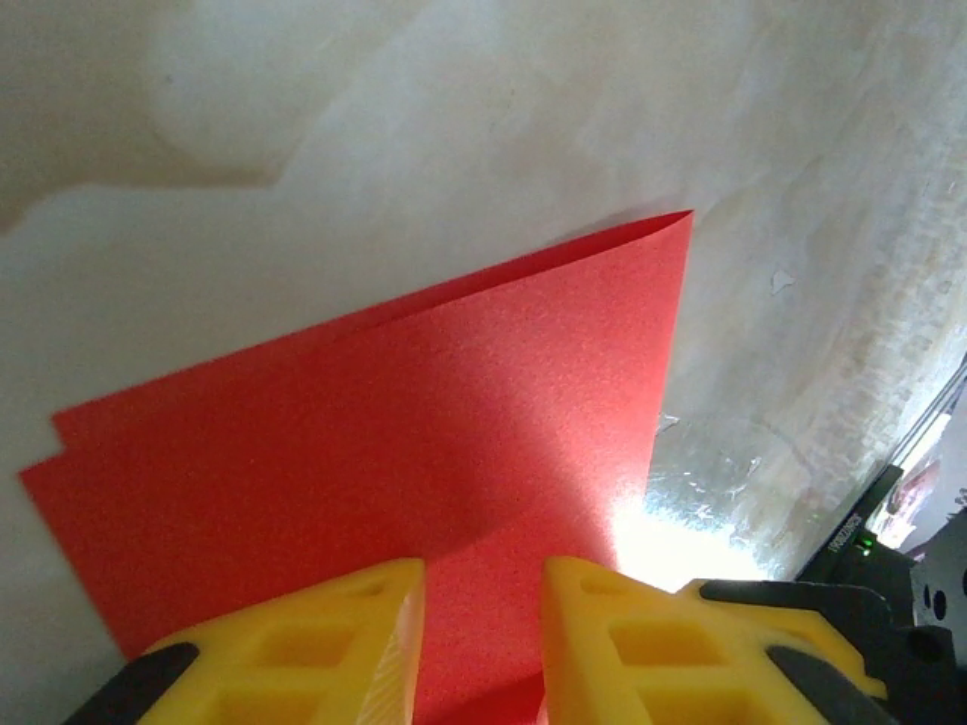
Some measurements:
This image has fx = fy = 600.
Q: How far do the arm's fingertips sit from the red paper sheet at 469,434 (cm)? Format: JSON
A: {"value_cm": 2.5}
